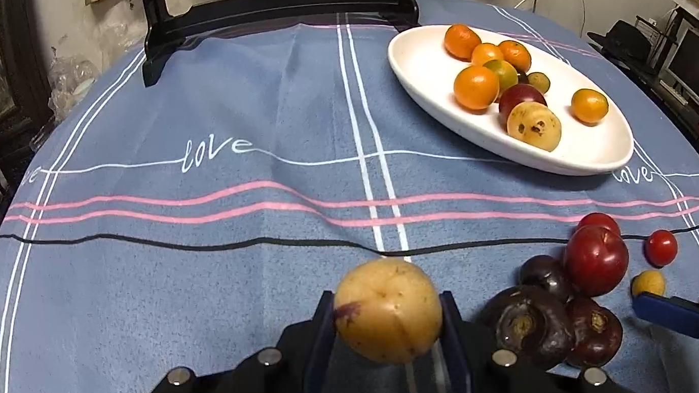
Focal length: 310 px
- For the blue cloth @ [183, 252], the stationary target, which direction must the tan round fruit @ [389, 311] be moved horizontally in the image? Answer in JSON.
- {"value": "left"}
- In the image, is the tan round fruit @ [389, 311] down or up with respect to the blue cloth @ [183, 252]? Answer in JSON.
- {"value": "down"}
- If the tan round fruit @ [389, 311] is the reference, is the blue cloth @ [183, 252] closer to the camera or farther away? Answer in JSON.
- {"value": "farther"}
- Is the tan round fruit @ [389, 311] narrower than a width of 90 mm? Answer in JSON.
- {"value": true}
